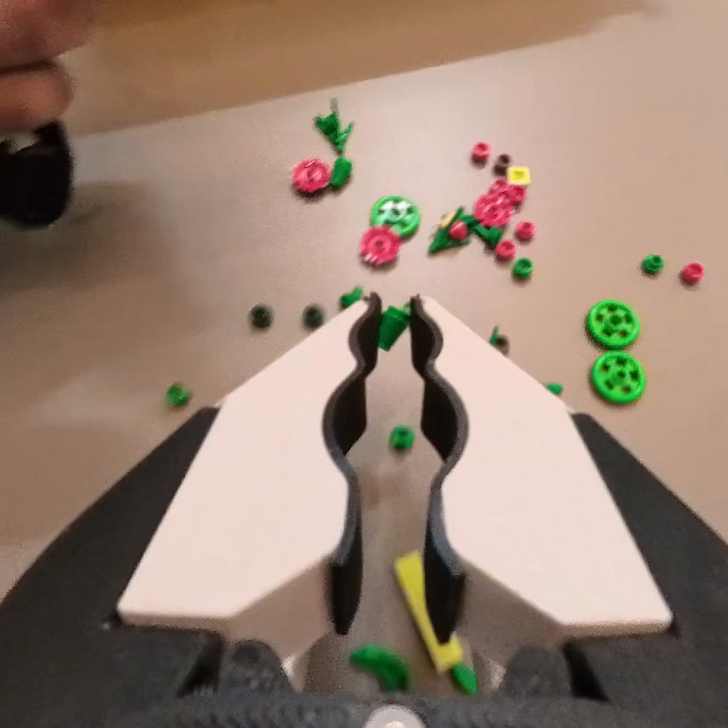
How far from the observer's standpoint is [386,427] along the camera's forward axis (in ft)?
0.63

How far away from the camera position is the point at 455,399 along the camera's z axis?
0.319ft

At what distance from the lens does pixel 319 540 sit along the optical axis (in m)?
0.07

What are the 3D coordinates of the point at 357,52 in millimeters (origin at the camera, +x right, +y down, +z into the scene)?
(-1, -138, 247)

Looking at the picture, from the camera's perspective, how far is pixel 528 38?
0.25 metres

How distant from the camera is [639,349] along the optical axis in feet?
0.66

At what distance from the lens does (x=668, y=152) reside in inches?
9.03

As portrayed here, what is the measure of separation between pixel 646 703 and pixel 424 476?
0.13 metres

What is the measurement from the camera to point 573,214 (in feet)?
0.72

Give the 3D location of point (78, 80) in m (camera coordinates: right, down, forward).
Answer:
(-0.117, -0.118, 0.241)

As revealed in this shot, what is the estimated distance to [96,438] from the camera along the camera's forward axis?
0.19 metres

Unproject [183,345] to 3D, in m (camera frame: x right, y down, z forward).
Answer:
(-0.061, -0.007, 0.201)

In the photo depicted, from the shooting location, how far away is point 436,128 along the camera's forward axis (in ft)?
0.77
